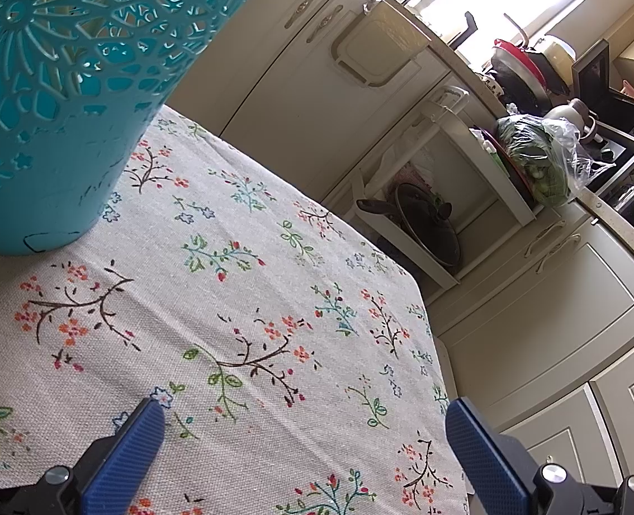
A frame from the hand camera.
Looking at the surface at (x=107, y=193) and the surface at (x=540, y=86), the one further back is the surface at (x=540, y=86).
The surface at (x=359, y=116) has a depth from the camera of 35.1 in.
The depth of the surface at (x=430, y=387) is 8.2 in.
The camera is separated from the surface at (x=584, y=420) by 16.4 in.
The picture puts the surface at (x=186, y=22) at a depth of 2.8 in.
The distance from the surface at (x=359, y=116) to the surface at (x=107, y=193) is 34.7 in.
Along the camera's viewing axis, the surface at (x=588, y=352) is 19.1 in out.
Taking depth into account, the surface at (x=540, y=86) and the surface at (x=584, y=420) are 42.6 in apart.
